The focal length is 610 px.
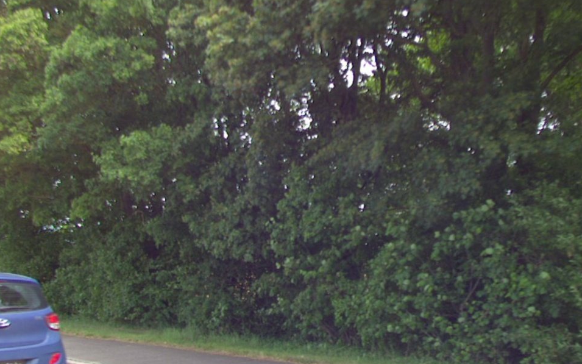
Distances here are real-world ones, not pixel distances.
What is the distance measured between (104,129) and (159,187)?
215cm

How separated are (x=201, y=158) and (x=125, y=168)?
1579 mm

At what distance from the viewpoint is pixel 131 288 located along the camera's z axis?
15.4m

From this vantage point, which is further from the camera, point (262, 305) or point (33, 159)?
point (262, 305)

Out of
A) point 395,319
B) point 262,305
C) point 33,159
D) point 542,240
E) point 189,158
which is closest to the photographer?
point 542,240

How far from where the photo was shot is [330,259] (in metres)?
10.8

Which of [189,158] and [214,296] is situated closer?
[189,158]

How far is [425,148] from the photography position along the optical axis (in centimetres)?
1007

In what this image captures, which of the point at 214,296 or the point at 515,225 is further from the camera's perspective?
the point at 214,296

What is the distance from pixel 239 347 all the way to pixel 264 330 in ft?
10.5

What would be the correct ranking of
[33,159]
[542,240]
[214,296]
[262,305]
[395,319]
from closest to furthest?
[542,240] < [395,319] < [33,159] < [262,305] < [214,296]

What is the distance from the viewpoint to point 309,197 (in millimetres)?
10276

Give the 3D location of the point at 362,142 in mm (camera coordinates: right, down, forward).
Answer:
(1038, -539, 8967)

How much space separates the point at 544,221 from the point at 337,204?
3.53m

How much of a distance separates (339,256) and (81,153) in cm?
726

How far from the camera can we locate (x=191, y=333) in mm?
13343

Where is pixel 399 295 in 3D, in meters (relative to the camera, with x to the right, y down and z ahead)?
(1.72, 1.75, 9.49)

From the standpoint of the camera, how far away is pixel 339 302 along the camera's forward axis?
10082 mm

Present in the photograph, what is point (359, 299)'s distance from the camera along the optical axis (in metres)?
9.89

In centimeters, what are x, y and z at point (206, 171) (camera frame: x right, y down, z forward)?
(-176, -21, 1277)

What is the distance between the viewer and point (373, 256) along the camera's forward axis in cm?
1101

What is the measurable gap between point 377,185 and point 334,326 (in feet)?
9.75

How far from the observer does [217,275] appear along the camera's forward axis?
14525mm
